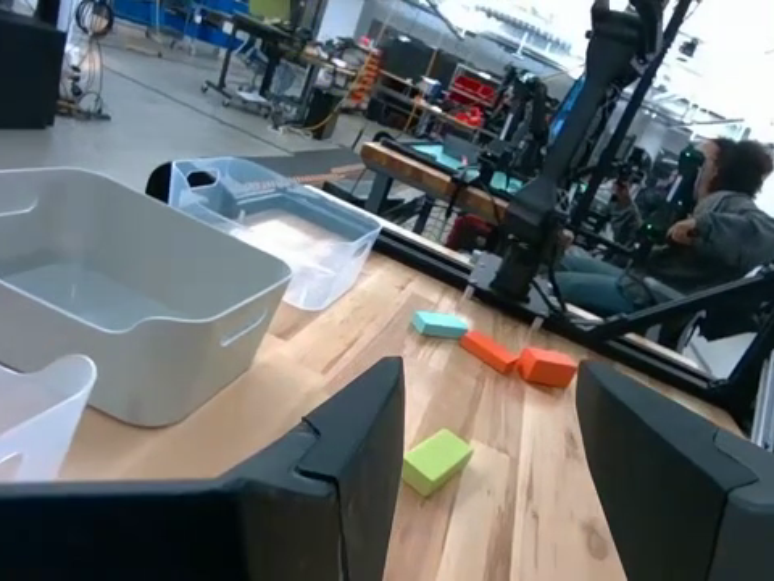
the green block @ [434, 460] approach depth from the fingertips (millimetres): 200
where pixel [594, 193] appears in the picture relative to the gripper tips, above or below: above
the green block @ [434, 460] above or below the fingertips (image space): below
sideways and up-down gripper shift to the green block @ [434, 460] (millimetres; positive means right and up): -27, -172
